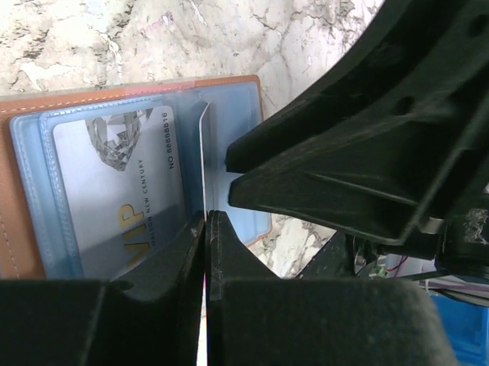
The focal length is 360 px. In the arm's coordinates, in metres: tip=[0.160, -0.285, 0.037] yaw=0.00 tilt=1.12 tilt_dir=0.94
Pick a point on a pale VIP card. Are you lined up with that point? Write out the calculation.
Pale VIP card: at (116, 149)
Going straight down, the gripper lands at: (170, 212)
Error right in the picture: about -0.028 m
Error up in the picture: about 0.029 m
Picture right, in the arm's axes = (cos(yaw), sin(yaw)) = (cos(0.00), sin(0.00)) = (1.000, 0.000)
Picture up, in the arm's axes = (-sin(yaw), cos(yaw)) = (0.000, 1.000)
Move = error right * picture right + error up * picture up = -0.028 * (1.000, 0.000) + 0.029 * (0.000, 1.000) = (-0.028, 0.029) m
New position = tip + move = (0.160, -0.285) + (-0.028, 0.029) = (0.132, -0.256) m
Length of the move = sqrt((-0.028)^2 + 0.029^2) = 0.040 m
Lined up (within 0.02 m)? 0.040 >= 0.02, so no
